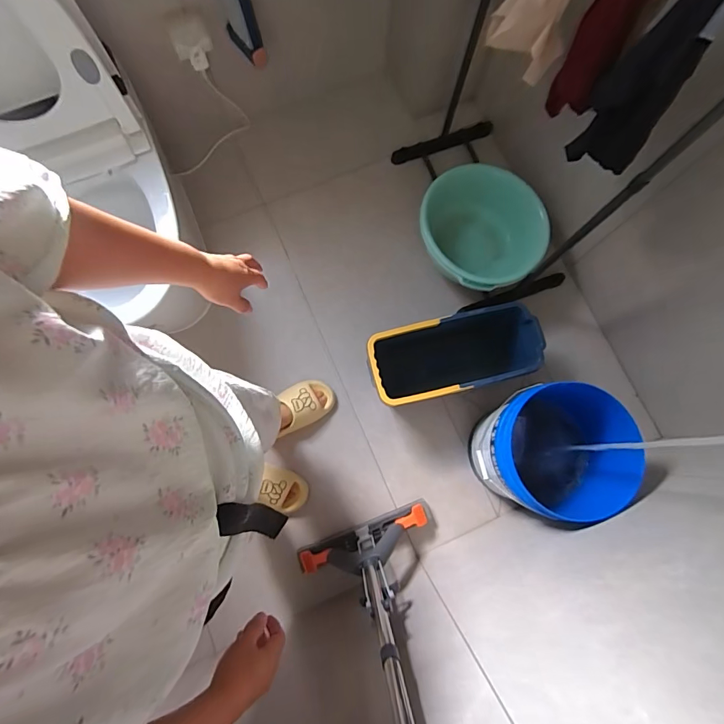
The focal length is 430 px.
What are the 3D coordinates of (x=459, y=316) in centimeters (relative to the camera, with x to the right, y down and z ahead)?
(27.2, -12.7, 120.6)

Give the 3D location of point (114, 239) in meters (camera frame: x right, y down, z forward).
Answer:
(-0.222, -0.110, 0.387)

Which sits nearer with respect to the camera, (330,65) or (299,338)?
(299,338)

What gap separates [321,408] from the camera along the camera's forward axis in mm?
1295

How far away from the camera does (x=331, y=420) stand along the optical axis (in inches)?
52.01

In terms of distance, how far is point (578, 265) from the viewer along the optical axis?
1354 mm

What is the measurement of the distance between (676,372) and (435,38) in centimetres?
126.2

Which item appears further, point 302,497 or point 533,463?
point 302,497

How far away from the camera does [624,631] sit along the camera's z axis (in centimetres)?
56.1

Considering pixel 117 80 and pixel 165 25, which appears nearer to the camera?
pixel 117 80

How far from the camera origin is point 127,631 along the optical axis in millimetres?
271

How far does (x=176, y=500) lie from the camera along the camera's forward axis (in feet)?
0.998

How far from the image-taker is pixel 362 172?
1565 millimetres

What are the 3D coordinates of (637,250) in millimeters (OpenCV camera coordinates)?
(734, -297, 1152)

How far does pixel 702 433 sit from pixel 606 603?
2.754 feet

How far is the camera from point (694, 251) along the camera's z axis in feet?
3.412

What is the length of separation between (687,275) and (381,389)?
0.825m

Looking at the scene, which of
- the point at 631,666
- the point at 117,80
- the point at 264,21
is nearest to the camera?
the point at 631,666

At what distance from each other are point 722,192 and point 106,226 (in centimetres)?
114.8

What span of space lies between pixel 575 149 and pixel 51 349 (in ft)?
3.278

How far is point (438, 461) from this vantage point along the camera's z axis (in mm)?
1320

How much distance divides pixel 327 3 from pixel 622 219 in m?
1.084

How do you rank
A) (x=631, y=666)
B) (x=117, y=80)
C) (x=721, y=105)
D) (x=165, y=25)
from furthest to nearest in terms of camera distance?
(x=165, y=25)
(x=117, y=80)
(x=721, y=105)
(x=631, y=666)
